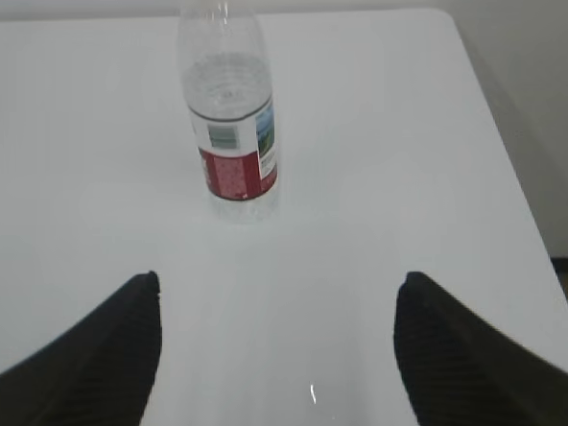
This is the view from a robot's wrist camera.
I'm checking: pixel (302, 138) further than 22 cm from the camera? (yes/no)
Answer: Yes.
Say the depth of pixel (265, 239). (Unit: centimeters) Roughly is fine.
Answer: 41 cm.
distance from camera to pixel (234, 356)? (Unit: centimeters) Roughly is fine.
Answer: 35 cm.
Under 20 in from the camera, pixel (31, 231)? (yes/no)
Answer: Yes.
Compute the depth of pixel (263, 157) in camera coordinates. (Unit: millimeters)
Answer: 367 mm.
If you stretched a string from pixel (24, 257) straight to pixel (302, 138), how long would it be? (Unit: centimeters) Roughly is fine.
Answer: 28 cm.
